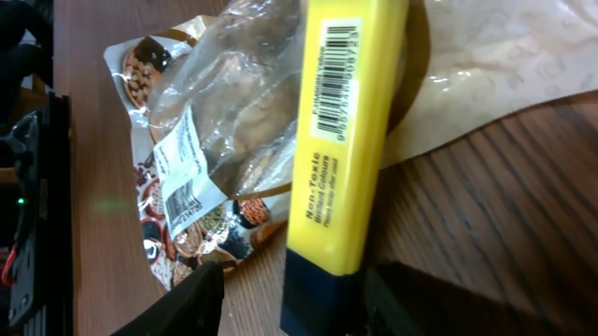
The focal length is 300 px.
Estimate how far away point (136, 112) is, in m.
0.173
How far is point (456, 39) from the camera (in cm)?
8.3
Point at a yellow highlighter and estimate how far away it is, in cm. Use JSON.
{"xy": [356, 27], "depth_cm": 7.4}
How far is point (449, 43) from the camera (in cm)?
8.4
